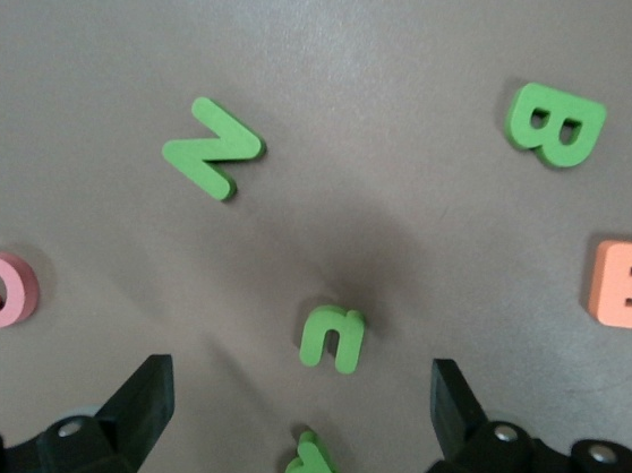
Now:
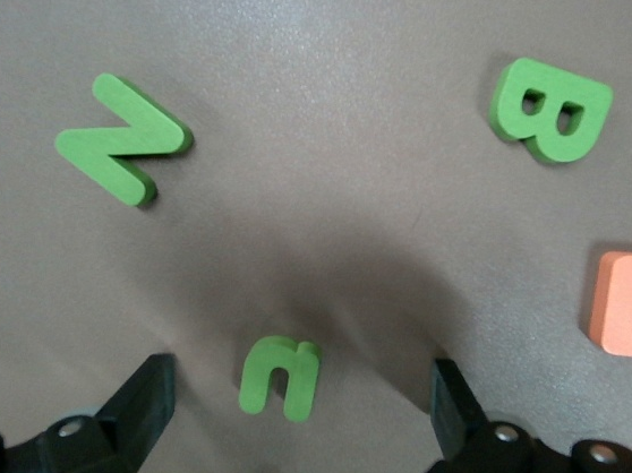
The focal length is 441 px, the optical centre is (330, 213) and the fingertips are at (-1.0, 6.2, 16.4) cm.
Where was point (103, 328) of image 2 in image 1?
[192, 297]
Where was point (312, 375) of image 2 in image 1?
[358, 336]
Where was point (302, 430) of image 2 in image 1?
[349, 381]
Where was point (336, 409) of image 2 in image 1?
[377, 364]
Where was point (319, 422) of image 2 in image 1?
[363, 375]
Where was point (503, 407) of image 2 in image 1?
[515, 369]
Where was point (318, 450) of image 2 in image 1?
[362, 399]
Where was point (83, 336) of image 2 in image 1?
[176, 303]
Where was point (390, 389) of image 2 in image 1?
[422, 350]
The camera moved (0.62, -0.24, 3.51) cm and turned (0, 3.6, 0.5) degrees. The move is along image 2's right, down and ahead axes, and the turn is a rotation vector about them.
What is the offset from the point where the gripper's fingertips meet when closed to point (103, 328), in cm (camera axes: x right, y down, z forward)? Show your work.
Same point in image 1: (192, 297)
Lens distortion: small
Without the rotation = (192, 297) rotated by (0, -3.6, -0.5) degrees = (162, 300)
Parallax in x = 162 - 103 = 59 px
Pixels from centre = 162 - 330 = -168 px
Depth = (focal length * move right - pixels from centre * move ahead) / parallax = (441 * 0.62 - (-168) * 3.51) / 59 = (273.42 - (-589.68)) / 59 = 863.1 / 59 = 14.6 cm
Right of the camera = (x - centre x) * depth / focal length = (103 - 330) * 14.6 / 441 = -7.5 cm
Down from the camera = (y - centre y) * depth / focal length = (328 - 213) * 14.6 / 441 = 3.8 cm
From the fingertips = (right, down, depth) - fingertips = (-7.5, 3.8, 14.6) - (-1.0, 6.2, 16.4) = (-6.5, -2.4, -1.8) cm
Between the fingers? no
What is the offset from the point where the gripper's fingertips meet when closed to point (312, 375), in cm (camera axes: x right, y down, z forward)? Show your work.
Same point in image 1: (358, 336)
Lens distortion: small
Without the rotation = (358, 336) rotated by (0, -3.6, -0.5) degrees = (331, 336)
Parallax in y = 336 - 375 = -39 px
Pixels from centre = 336 - 213 = 123 px
Depth = (focal length * move down - pixels from centre * move ahead) / parallax = (441 * (-0.24) - 123 * 3.51) / (-39) = (-105.84 - 431.73) / (-39) = -537.57 / (-39) = 13.8 cm
Right of the camera = (x - centre x) * depth / focal length = (312 - 330) * 13.8 / 441 = -0.6 cm
Down from the camera = (y - centre y) * depth / focal length = (375 - 213) * 13.8 / 441 = 5.1 cm
From the fingertips = (right, down, depth) - fingertips = (-0.6, 5.1, 13.8) - (-1.0, 6.2, 16.4) = (0.4, -1.1, -2.6) cm
Between the fingers? maybe
